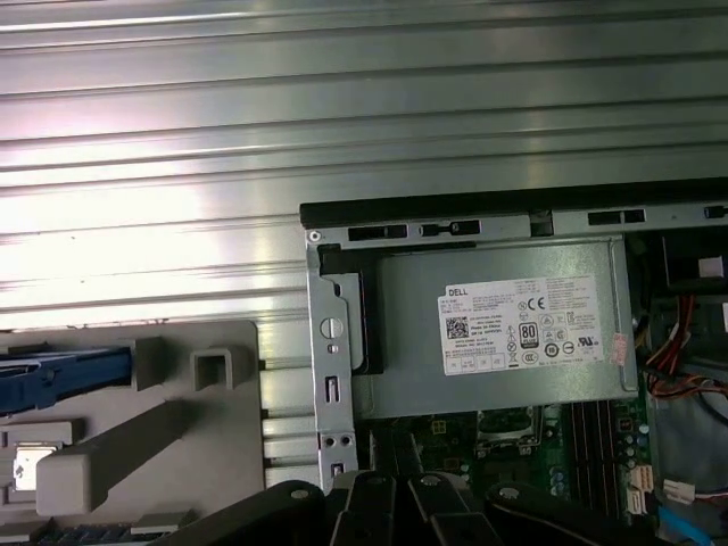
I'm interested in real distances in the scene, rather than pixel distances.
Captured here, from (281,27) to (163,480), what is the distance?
0.388 m

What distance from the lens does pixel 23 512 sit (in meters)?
0.348

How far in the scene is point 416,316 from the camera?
8.43 inches

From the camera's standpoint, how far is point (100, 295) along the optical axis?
370 mm

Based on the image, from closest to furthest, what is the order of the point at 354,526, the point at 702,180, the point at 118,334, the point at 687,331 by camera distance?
1. the point at 354,526
2. the point at 702,180
3. the point at 687,331
4. the point at 118,334

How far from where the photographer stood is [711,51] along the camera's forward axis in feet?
1.274

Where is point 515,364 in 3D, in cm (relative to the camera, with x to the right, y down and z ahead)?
(7.2, 4.1, 21.4)

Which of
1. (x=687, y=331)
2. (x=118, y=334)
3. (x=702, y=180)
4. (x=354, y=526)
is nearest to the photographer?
(x=354, y=526)

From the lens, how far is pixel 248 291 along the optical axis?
0.372 metres

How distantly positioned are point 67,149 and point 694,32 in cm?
54.9

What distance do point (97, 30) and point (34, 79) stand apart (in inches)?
2.64

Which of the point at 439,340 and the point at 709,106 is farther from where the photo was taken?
the point at 709,106

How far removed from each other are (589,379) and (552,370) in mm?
19

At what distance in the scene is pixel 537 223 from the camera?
209 mm

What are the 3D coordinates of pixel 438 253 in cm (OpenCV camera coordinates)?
(3.5, -1.2, 21.5)

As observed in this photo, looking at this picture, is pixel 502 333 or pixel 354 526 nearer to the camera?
pixel 354 526

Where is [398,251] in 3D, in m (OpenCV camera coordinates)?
(0.016, -0.013, 0.213)

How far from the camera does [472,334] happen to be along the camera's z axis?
0.214 meters

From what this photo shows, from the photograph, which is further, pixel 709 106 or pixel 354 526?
pixel 709 106

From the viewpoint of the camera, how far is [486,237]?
0.680 ft

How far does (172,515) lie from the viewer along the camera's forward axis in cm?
34.8

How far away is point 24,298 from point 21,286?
0.011m

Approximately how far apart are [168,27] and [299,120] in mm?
139
